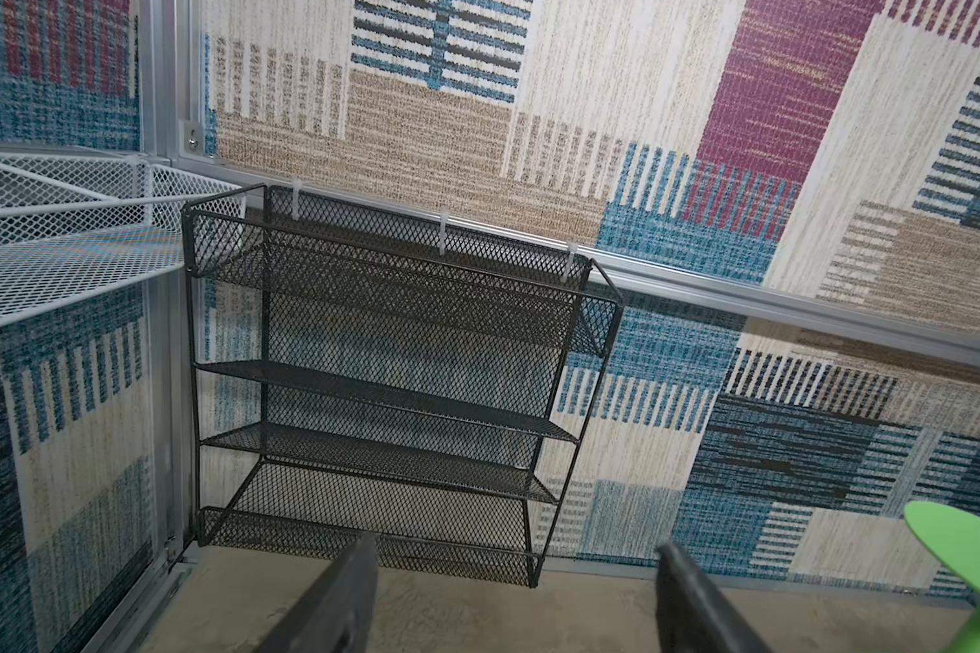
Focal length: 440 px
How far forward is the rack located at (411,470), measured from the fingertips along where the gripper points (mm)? Roughly 307 millimeters.
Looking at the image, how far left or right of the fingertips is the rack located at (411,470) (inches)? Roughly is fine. It comes to 5 inches to the left.
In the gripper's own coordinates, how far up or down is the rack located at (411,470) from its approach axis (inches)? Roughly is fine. The gripper should go 11 inches down.
